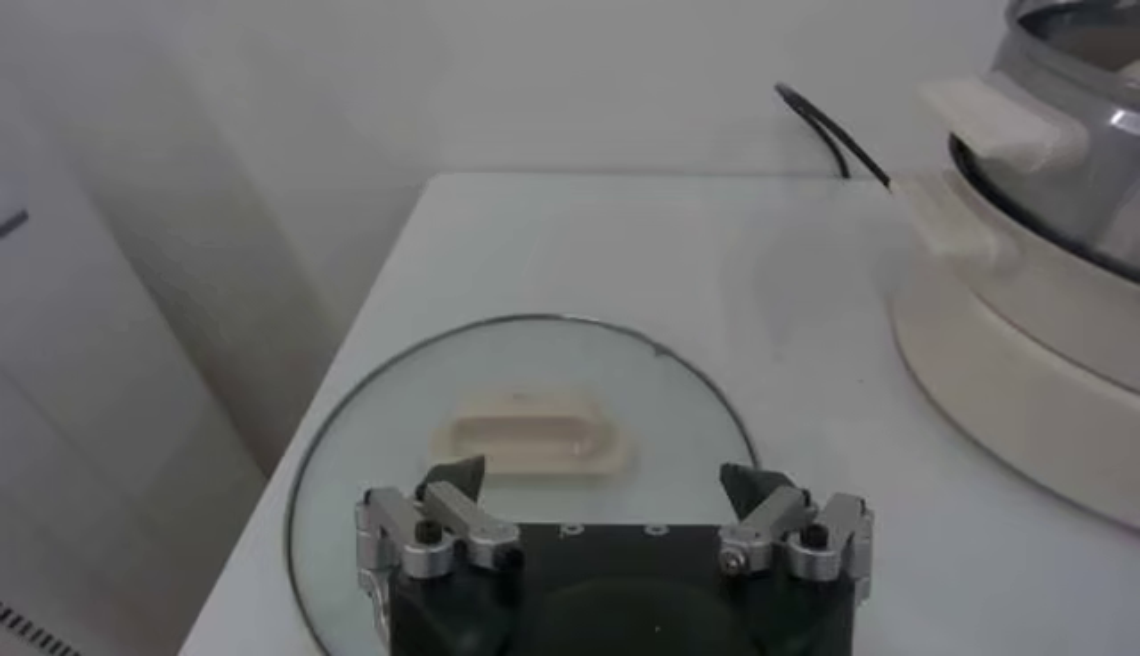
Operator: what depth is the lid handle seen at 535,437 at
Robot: Around 33.0 centimetres.
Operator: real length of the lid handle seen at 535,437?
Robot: Around 11.1 centimetres.
